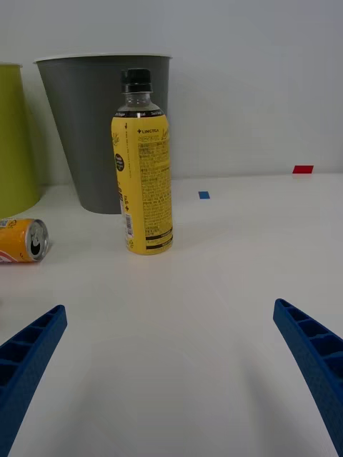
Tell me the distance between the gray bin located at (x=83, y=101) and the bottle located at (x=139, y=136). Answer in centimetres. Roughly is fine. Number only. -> 15
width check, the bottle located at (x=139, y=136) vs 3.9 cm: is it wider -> Yes.
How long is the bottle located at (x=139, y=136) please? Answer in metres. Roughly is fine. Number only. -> 0.21
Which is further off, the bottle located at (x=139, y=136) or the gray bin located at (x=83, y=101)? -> gray bin
